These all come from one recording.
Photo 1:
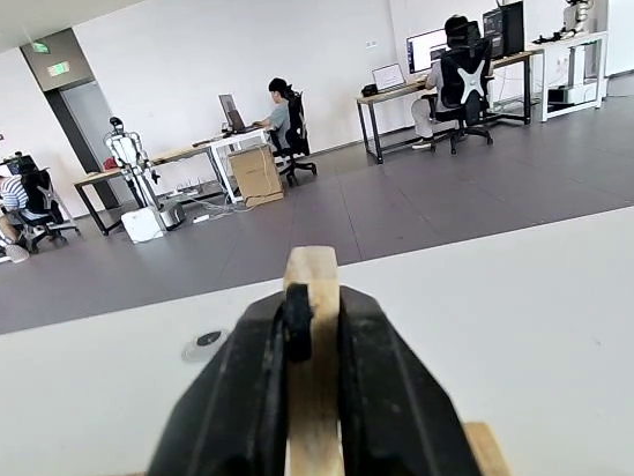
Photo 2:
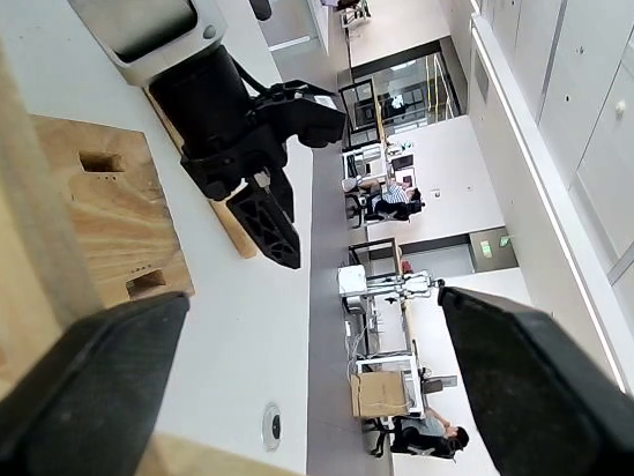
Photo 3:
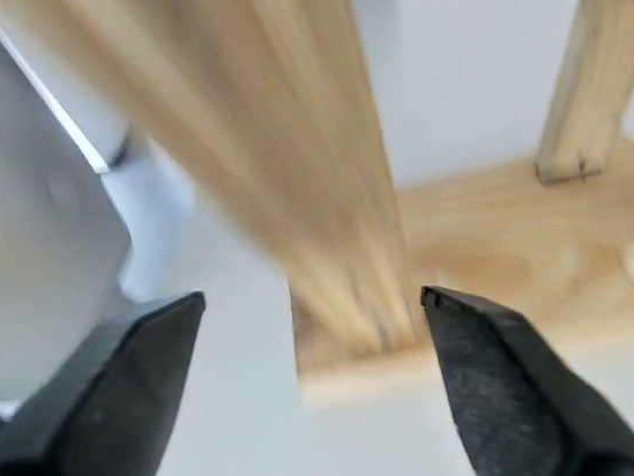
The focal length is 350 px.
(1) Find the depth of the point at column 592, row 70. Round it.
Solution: 17 cm
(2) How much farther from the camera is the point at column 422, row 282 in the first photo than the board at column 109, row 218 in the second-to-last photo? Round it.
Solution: 17 cm
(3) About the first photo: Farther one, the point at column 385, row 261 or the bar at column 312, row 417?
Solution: the point at column 385, row 261
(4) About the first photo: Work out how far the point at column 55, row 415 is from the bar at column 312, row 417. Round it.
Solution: 39 cm
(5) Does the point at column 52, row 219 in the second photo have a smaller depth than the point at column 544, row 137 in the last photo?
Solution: yes
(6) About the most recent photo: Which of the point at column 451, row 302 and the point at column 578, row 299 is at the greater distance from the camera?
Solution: the point at column 578, row 299
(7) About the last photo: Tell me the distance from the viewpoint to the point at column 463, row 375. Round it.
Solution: 8 cm
